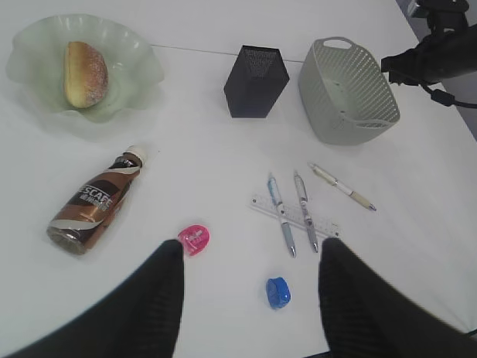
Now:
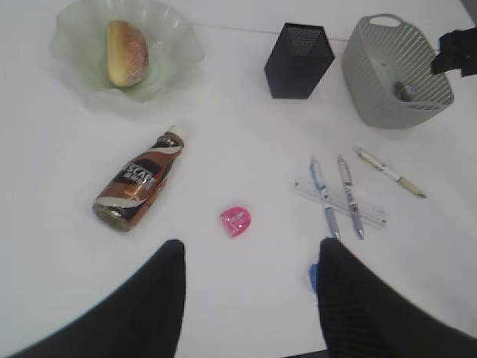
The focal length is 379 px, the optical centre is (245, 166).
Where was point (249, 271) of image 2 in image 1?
[207, 287]
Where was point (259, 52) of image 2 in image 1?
[218, 73]
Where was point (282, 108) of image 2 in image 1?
[241, 127]
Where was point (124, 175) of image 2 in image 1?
[81, 197]
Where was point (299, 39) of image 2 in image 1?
[255, 61]
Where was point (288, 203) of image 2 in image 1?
[246, 219]
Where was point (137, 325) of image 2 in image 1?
on the gripper
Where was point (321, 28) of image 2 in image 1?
[277, 50]
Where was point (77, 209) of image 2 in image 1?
[32, 231]
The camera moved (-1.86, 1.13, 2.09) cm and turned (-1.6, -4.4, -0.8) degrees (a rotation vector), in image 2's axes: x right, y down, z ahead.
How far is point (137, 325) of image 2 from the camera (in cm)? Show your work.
In image 1: it moves with the camera, so can't triangulate
Depth ≈ 7.4 cm
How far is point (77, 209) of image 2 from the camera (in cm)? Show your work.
In image 1: (32, 231)
Lens distortion: small
Without the rotation = (32, 231) rotated by (1.6, 4.4, 0.8) degrees = (69, 215)
Parallax in x = 69 - 77 = -8 px, too small to triangulate
Depth ≈ 48.7 cm
